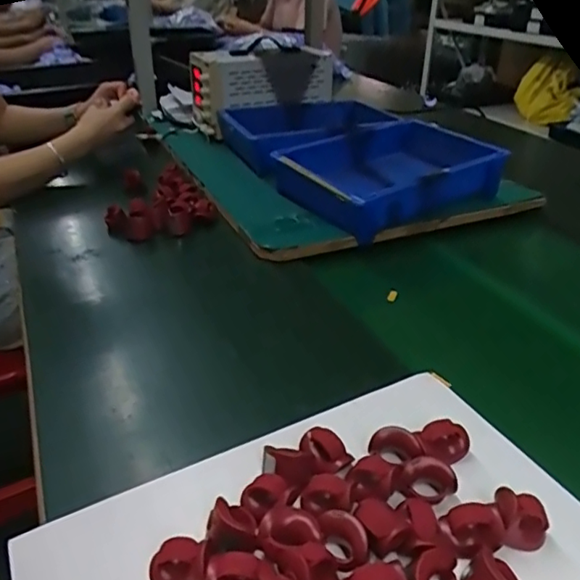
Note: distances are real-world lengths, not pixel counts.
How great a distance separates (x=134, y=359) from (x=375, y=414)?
17.55 inches

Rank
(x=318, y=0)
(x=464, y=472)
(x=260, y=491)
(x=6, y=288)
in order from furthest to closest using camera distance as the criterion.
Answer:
(x=318, y=0) > (x=6, y=288) > (x=464, y=472) > (x=260, y=491)

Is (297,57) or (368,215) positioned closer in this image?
(368,215)

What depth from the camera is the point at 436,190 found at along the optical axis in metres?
0.780

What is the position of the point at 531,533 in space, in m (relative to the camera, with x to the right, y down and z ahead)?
(0.159, 0.160, 0.368)

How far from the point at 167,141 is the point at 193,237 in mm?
361

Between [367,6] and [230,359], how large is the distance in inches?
31.79

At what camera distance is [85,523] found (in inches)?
16.11

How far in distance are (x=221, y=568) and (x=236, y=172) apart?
2.825 ft

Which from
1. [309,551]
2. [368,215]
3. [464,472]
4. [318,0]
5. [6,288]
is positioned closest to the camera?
[309,551]

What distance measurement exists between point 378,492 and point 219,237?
465mm

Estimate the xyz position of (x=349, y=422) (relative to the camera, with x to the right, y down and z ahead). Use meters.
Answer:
(0.052, 0.115, 0.488)

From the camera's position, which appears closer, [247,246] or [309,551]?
[309,551]

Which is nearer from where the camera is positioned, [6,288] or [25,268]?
[25,268]

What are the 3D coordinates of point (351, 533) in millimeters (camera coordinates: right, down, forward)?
(39, 154, 355)

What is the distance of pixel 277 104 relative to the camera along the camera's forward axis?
1.066 metres

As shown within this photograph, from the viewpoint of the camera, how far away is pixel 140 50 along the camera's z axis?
108.3 centimetres

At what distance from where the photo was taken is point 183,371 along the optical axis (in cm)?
85.5

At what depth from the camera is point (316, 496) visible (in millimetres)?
392

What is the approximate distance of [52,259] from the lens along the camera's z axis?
28.64 inches

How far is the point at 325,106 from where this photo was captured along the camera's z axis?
1108mm

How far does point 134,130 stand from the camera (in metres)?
1.028

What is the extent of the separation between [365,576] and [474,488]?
13.4 centimetres
